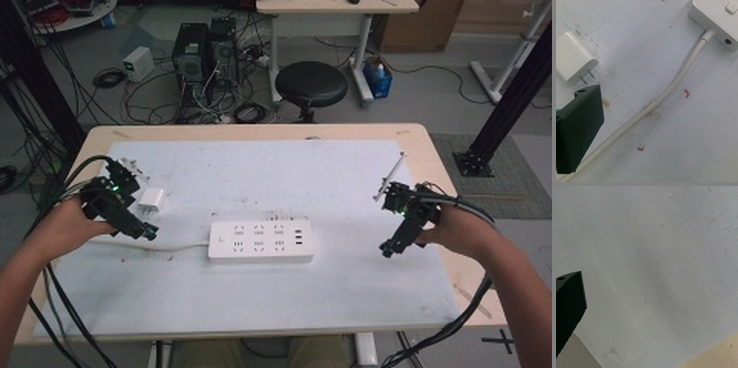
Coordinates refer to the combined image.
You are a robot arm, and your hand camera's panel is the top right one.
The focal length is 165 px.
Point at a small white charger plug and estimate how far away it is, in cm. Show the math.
Position in the image: (571, 57)
Opposite edges: (557, 71), (583, 47)
Size in the image = √((583 − 557)² + (71 − 47)²) = 35 px
True size ≈ 4.4 cm
Distance from the camera = focal length × true size / size in the image = 165 × 4.4 / 35 = 20.7 cm
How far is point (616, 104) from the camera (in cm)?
22.3
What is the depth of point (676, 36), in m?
0.225
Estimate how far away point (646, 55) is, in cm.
22.5
